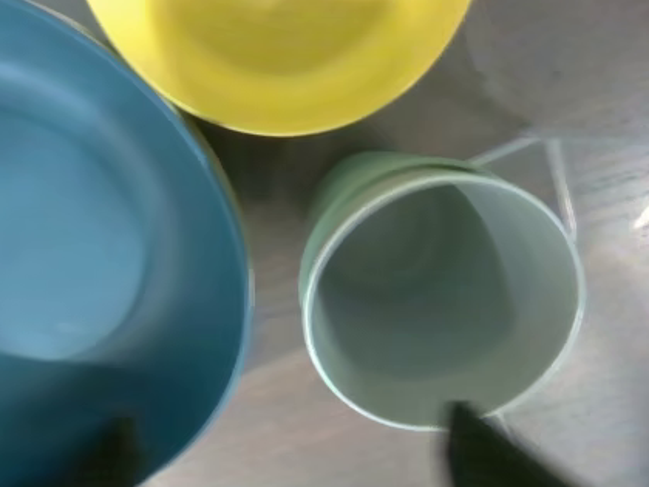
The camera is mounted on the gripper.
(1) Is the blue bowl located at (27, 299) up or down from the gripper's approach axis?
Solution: For pointing at the blue bowl located at (27, 299), the required vertical shift in gripper coordinates is down.
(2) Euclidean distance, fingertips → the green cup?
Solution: Distance from the claw tips to the green cup is estimated at 14.6 centimetres.
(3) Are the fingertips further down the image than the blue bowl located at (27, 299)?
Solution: Yes.
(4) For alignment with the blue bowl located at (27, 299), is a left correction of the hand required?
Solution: yes
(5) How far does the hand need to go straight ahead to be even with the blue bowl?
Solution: In the pointing direction, the distance still to close between the jaws and the blue bowl is 12.0 centimetres.
